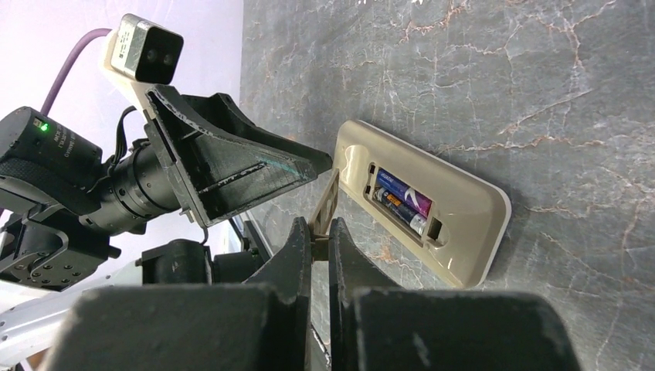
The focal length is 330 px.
1. Let me know the depth of the point at column 248, row 56. Reply in plain English.
Close to 52.8 centimeters.
2. please estimate depth for the point at column 547, row 243
Reply in plain English.
12.7 centimeters, roughly.
3. What distance is the point at column 159, row 62 from the camera at? Reply in plain English.
Approximately 25.4 centimeters.
4. How far off is the point at column 507, row 242 from the point at column 159, row 62? Reply in plain English.
It's about 26.2 centimeters.
5. Depth to the point at column 507, row 242, please. Reply in plain English.
About 14.2 centimeters from the camera.
6. Depth difference? the point at column 86, row 23 vs. the point at column 622, row 148. Reply in plain English.
42.9 centimeters behind.
